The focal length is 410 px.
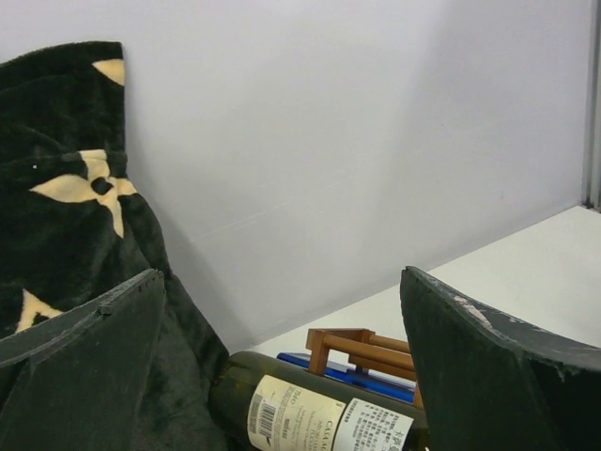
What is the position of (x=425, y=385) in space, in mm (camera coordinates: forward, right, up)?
(123, 38, -48)

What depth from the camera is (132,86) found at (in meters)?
0.557

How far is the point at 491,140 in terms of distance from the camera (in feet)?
2.535

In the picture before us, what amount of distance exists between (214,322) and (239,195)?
0.789 feet

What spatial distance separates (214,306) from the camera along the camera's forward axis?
71.7cm

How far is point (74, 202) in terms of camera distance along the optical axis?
1.438 ft

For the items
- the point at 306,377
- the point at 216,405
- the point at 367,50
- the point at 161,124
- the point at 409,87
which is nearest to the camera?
the point at 306,377

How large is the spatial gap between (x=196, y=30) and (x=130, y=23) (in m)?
0.086

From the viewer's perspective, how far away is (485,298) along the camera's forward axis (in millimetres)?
705

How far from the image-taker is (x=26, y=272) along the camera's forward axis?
0.378 meters

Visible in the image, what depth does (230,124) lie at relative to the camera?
61.8 cm

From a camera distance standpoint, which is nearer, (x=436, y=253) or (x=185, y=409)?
(x=185, y=409)

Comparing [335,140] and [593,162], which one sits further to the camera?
[593,162]

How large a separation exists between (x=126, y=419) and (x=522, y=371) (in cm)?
10.1

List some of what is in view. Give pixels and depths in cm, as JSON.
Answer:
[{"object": "labelled bottle", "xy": [304, 413], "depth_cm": 29.6}, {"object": "rack bar", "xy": [361, 348], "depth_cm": 36.9}]

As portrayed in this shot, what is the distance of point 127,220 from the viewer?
494mm

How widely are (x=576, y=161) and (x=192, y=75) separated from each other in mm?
782

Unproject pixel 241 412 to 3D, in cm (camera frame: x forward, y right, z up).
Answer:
(32.9, -4.8, -15.3)
